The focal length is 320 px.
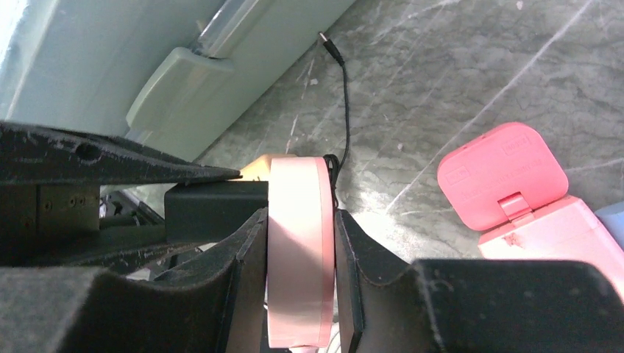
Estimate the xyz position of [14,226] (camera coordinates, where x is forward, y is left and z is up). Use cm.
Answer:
(12.4, 11.9, -2.0)

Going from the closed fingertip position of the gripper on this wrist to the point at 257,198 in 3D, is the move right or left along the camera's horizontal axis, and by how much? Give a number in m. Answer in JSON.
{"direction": "left", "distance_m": 0.023}

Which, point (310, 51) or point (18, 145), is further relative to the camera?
point (310, 51)

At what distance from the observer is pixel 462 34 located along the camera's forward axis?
0.24 m

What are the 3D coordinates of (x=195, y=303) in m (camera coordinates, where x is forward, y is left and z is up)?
(0.064, 0.025, -0.026)

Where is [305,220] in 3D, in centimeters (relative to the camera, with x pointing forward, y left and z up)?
(13.5, 0.5, -1.9)

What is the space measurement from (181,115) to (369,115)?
17.0 centimetres

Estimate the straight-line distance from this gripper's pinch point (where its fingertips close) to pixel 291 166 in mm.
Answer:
25

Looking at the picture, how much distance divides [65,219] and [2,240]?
0.03m

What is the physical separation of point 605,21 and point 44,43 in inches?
14.09

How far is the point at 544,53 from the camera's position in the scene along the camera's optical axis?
21.8 cm

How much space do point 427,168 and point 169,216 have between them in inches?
7.85

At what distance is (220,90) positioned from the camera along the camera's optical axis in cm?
29.2

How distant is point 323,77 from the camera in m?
0.32

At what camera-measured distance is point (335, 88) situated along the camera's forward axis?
12.14 inches

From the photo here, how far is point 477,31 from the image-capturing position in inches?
9.44

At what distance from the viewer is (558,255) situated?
0.562ft

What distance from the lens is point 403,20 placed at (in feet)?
0.88

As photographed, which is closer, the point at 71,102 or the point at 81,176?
the point at 81,176

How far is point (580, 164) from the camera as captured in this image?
0.21 m

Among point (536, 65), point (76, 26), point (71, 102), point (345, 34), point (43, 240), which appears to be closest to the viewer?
point (43, 240)

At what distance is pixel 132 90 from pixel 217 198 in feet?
0.55

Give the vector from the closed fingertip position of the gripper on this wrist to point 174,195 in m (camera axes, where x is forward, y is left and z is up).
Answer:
(0.000, 0.062, 0.009)

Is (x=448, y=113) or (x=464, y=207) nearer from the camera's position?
(x=464, y=207)

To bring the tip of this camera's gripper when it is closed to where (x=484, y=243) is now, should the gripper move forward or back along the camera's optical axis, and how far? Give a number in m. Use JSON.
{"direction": "forward", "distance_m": 0.043}

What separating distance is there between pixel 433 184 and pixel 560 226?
0.10 meters

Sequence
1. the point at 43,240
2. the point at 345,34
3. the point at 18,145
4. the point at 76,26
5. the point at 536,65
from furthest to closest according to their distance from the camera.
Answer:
the point at 345,34 → the point at 536,65 → the point at 76,26 → the point at 43,240 → the point at 18,145
